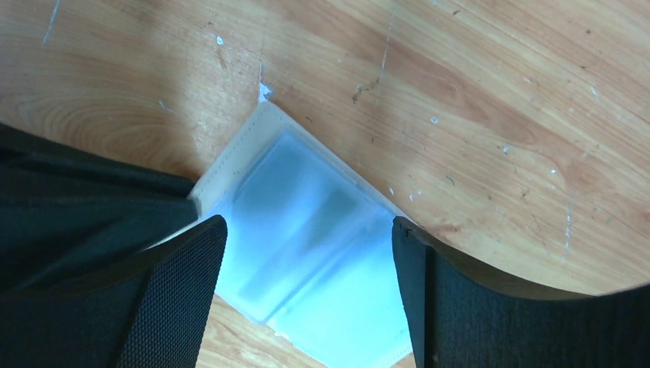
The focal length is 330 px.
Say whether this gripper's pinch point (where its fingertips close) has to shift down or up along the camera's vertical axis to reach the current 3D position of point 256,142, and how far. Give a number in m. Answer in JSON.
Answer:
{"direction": "up", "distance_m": 0.038}

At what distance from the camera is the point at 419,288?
10.9 centimetres

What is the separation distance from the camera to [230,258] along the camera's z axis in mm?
177

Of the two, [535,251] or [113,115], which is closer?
[113,115]

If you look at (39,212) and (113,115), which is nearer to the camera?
(39,212)

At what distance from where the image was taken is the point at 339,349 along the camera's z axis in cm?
20.2

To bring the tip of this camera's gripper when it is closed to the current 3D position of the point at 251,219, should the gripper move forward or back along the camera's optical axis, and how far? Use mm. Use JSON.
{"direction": "forward", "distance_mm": 20}

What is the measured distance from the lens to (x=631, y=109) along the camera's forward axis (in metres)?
0.156

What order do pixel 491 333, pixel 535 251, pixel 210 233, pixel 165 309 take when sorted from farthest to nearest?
pixel 535 251, pixel 210 233, pixel 165 309, pixel 491 333

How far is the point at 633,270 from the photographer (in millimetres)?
188

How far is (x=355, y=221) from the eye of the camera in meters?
0.167

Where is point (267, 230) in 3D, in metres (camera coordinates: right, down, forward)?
(-0.028, 0.025, 0.171)

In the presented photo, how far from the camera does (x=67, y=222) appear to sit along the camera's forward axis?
109 mm

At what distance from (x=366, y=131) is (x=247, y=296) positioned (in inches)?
4.45

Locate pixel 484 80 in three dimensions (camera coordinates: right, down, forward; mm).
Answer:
(75, -47, 150)

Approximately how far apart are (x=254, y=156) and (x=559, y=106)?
14.8cm

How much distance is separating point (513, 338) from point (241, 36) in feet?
0.466

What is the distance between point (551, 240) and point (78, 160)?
228 mm

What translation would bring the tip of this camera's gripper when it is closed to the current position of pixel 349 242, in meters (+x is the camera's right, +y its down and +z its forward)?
(0.020, 0.012, 0.023)

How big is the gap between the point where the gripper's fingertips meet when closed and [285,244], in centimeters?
3.1

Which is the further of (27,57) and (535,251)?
(535,251)

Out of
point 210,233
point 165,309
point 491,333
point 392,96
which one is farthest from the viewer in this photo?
point 392,96

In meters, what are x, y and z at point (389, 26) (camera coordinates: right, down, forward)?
(0.029, -0.067, 0.142)

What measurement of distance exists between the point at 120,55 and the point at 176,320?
0.116 metres

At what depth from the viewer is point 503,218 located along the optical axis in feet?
0.575

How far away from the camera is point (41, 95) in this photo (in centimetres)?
15.0
